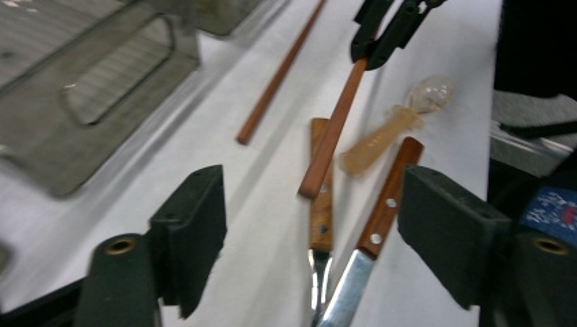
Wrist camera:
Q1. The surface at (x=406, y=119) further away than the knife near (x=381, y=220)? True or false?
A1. True

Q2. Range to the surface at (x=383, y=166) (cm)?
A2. Maybe 21.1 cm.

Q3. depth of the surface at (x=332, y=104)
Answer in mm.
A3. I'd estimate 241 mm.

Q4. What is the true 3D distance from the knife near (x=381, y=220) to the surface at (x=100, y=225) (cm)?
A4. About 16.3 cm apart.

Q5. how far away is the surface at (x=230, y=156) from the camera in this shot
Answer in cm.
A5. Approximately 20.3 cm.

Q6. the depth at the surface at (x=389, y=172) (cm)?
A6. I'd say 20.0 cm.

